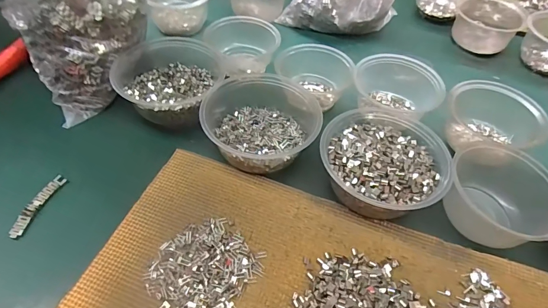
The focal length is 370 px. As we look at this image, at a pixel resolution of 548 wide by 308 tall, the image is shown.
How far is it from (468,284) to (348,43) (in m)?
0.423

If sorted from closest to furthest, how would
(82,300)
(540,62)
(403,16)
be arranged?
1. (82,300)
2. (540,62)
3. (403,16)

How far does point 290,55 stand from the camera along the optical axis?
515 millimetres

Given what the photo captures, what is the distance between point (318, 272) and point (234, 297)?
3.20 inches

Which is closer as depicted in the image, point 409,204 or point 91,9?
point 409,204

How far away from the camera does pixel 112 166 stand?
45.5 cm

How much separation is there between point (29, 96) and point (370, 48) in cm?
51.0

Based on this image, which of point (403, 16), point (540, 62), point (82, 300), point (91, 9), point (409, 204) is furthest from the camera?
point (403, 16)

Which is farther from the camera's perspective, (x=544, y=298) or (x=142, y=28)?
(x=142, y=28)

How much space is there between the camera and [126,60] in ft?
1.546

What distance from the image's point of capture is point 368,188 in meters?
0.370

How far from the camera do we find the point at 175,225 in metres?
0.378

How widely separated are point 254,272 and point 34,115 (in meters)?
0.338

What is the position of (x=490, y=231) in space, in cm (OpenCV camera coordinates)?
(22.6, 8.1, 38.7)

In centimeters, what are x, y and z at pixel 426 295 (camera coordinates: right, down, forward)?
(14.2, 13.2, 34.6)

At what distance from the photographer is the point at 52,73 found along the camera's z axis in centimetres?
44.9

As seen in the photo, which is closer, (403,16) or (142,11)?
(142,11)

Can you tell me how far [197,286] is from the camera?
0.333m

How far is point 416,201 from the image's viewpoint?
361 mm

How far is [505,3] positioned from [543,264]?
1.658 feet

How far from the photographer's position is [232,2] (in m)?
0.635

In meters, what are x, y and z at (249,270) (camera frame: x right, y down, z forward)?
(-0.023, 0.110, 0.348)

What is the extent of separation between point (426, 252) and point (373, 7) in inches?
15.82
